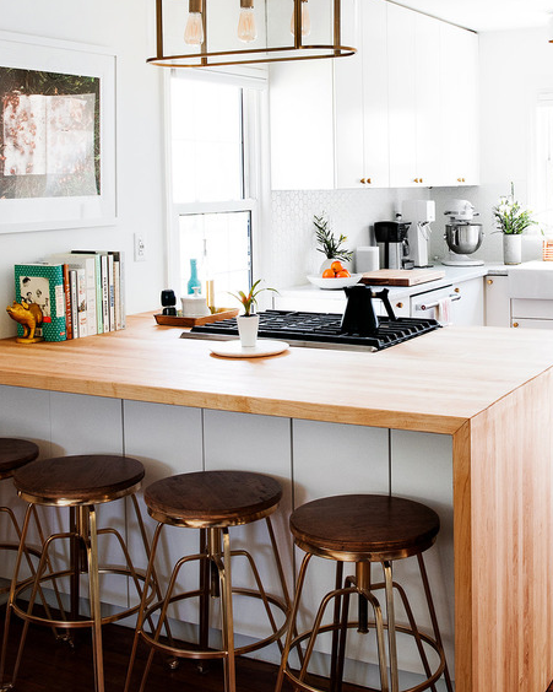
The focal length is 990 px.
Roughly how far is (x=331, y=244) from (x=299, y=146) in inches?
32.9

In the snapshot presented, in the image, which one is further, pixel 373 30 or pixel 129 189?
pixel 373 30

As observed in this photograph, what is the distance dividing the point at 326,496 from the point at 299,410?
0.46 metres

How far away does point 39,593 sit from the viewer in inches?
140

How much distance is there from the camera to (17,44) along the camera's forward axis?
3558 mm

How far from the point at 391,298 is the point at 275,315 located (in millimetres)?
1440

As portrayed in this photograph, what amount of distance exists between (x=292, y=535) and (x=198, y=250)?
1979 mm

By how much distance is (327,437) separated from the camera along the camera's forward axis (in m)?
2.86

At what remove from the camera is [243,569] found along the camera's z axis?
3.13 m

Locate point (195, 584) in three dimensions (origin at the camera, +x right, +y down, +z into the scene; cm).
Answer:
(-26, 76, 329)

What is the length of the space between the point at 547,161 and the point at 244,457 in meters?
4.47

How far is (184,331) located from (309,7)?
4.29 feet

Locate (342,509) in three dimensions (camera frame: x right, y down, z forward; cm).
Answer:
(17, 42, 262)

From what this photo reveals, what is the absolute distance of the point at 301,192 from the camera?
543cm

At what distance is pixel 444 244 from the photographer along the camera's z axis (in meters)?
7.06

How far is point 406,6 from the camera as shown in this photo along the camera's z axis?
5526mm

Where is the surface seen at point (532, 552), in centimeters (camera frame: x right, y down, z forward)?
(71, 57, 275)

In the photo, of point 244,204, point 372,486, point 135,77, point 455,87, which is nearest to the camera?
point 372,486

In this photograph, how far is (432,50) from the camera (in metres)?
5.91

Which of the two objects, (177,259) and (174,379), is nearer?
(174,379)

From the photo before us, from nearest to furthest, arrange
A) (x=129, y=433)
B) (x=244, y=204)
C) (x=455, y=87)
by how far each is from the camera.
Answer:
(x=129, y=433), (x=244, y=204), (x=455, y=87)

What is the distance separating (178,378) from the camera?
288cm

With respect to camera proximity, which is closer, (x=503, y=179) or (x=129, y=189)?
(x=129, y=189)
